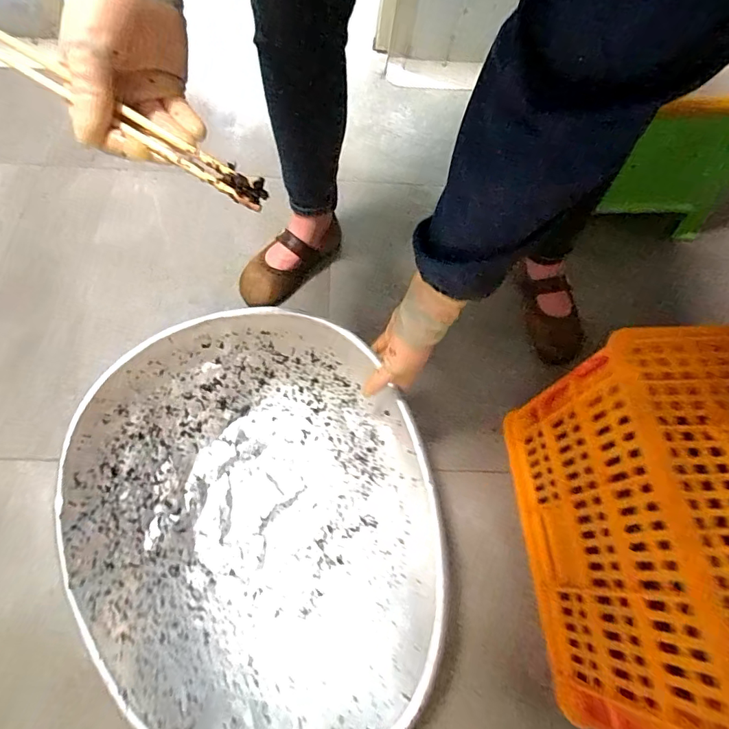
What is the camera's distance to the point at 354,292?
2.782 ft

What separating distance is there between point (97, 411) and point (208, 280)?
37.5 cm

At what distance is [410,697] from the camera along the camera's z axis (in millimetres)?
485

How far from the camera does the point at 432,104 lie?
3.571 ft

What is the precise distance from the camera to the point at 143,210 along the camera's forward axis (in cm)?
89.6

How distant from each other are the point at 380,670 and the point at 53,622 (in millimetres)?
457

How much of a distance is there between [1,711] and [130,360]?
0.471m

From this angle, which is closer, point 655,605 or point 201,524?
point 655,605

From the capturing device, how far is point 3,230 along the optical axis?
0.856 m

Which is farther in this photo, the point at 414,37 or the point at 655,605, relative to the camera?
the point at 414,37

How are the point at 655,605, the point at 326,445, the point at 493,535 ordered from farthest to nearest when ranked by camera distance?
the point at 493,535 → the point at 326,445 → the point at 655,605

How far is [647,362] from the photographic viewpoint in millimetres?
495

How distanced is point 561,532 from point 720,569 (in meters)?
0.213

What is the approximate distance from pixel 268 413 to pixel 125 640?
29.4cm

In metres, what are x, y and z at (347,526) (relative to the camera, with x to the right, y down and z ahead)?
(-0.023, 0.202, 0.593)

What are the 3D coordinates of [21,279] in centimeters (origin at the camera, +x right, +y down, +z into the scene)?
(-63.9, -16.1, 81.9)

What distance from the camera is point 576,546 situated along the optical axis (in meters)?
0.588

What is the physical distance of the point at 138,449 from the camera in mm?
574

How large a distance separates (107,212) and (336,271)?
48.2 cm

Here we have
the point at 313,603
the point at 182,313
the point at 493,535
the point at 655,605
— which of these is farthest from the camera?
the point at 182,313

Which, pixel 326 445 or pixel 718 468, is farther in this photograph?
pixel 326 445

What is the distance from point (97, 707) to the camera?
1.944ft

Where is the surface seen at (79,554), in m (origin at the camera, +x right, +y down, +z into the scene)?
(-0.308, 0.203, 0.497)
